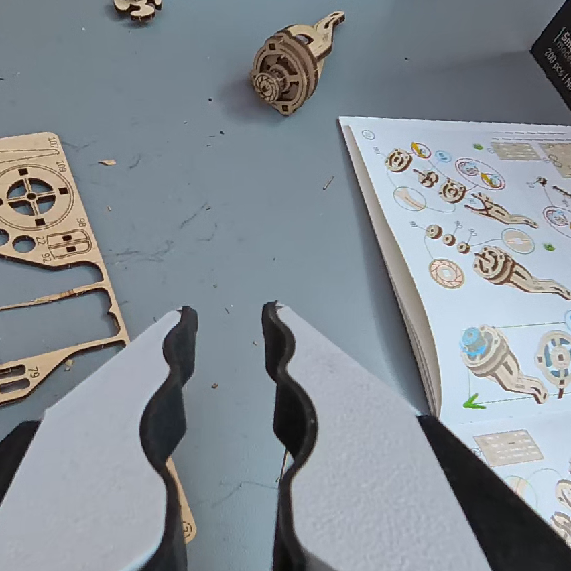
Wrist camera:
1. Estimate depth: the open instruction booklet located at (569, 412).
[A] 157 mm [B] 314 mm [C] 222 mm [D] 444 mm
C
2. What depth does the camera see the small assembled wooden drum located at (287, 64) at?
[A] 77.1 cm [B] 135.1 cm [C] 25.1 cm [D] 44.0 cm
C
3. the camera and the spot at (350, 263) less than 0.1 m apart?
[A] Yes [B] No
B
